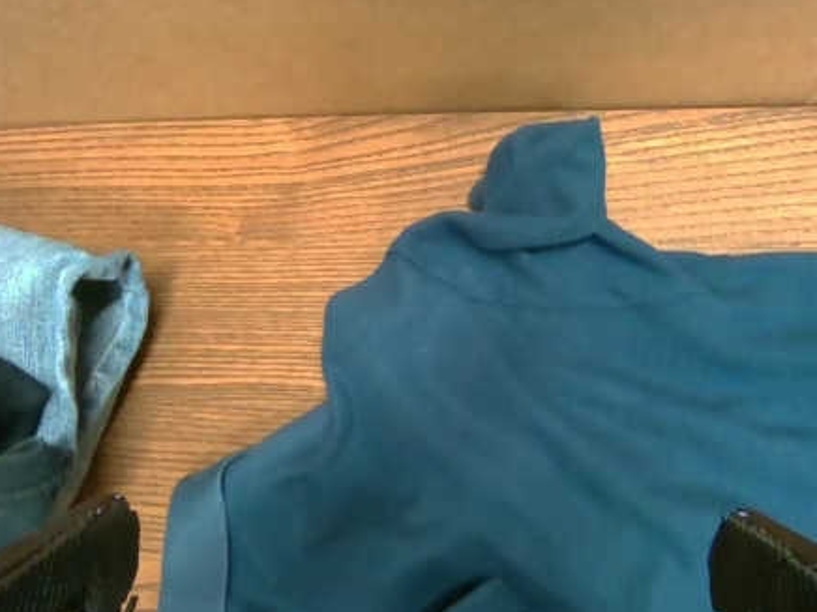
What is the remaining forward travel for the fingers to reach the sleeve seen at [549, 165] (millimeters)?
Roughly 240 millimeters.
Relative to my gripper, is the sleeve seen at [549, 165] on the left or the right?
Right, as far as I can tell.
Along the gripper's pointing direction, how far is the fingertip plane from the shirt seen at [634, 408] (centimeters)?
I'd say 17.4 centimeters.
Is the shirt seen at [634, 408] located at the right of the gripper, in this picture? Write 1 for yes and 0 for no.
1
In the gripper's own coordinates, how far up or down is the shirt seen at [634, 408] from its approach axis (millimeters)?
Move the gripper 98 millimeters down.
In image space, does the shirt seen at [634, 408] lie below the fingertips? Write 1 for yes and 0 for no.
0.
